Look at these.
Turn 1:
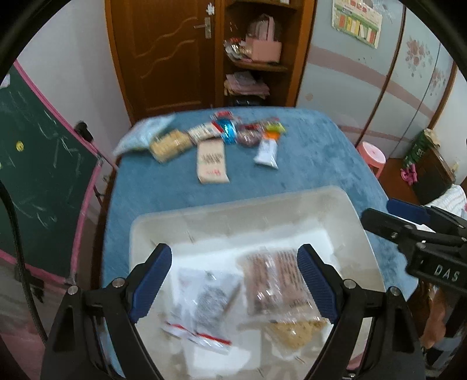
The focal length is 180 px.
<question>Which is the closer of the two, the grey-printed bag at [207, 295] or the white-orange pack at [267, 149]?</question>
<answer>The grey-printed bag.</answer>
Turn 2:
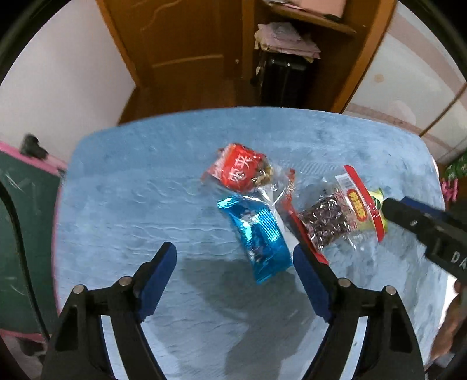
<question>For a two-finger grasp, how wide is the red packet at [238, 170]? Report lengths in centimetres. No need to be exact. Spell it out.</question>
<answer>Five centimetres.</answer>
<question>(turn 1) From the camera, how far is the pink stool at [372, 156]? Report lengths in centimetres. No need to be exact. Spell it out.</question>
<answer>One hundred two centimetres.</answer>
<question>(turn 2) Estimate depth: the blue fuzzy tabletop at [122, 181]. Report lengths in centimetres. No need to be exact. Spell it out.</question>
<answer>Seventeen centimetres.</answer>
